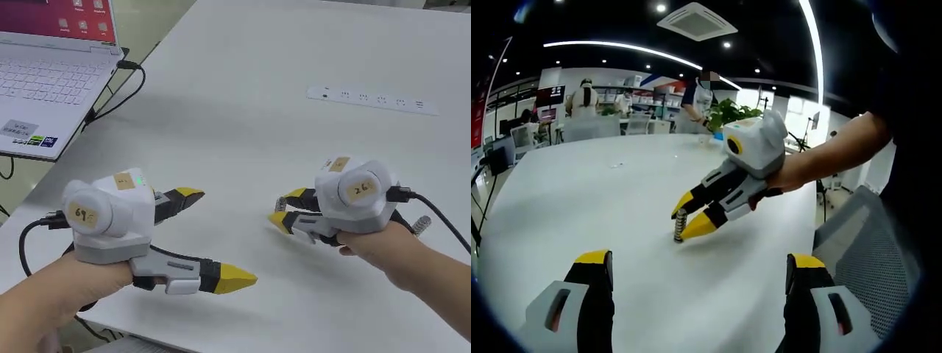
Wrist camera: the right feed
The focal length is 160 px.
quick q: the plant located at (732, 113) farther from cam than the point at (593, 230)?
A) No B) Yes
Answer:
B
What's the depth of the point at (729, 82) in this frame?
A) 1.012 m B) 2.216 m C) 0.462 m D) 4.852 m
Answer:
D
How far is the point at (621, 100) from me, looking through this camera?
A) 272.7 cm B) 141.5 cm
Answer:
A
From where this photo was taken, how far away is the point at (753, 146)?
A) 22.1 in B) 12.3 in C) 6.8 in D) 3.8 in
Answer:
C
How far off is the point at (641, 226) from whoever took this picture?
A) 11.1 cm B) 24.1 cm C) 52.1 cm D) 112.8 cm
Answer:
B
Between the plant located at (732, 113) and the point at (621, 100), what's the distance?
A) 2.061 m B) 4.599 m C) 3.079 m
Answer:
C
